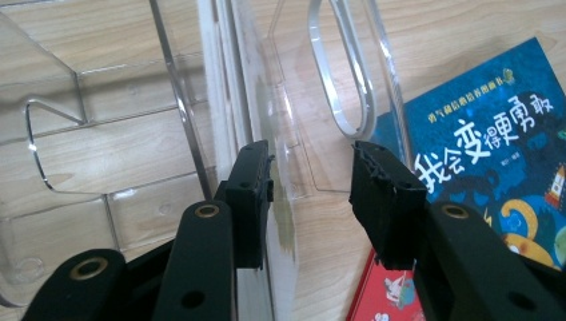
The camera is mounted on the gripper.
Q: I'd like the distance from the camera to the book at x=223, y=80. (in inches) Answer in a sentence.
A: In this image, the depth of the book at x=223, y=80 is roughly 4.7 inches.
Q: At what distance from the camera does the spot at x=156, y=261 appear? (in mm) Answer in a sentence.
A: Measured from the camera, the spot at x=156, y=261 is 69 millimeters away.
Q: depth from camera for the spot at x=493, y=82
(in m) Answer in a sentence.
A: From the lens, the spot at x=493, y=82 is about 0.270 meters away.
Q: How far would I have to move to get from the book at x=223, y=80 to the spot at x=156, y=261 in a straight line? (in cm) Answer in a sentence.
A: The book at x=223, y=80 and the spot at x=156, y=261 sit about 7.7 centimeters from each other.
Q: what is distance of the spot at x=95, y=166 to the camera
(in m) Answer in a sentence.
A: Along the camera's viewing axis, the spot at x=95, y=166 is 0.224 meters out.
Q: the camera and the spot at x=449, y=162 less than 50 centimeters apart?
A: Yes
